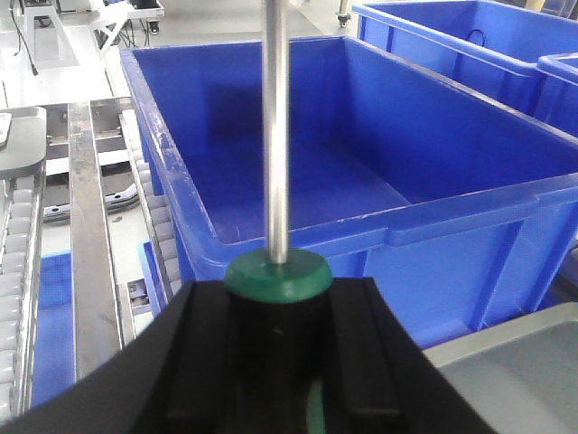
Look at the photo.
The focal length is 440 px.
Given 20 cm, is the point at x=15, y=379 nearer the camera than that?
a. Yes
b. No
b. No
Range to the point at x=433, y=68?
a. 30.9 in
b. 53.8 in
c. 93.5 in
a. 30.9 in
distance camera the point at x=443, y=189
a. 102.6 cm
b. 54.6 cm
b. 54.6 cm
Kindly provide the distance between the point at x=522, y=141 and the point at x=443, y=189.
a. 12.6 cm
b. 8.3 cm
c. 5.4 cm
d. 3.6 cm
a. 12.6 cm
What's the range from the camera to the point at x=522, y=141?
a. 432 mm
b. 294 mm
a. 432 mm
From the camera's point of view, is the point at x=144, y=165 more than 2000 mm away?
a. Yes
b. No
b. No
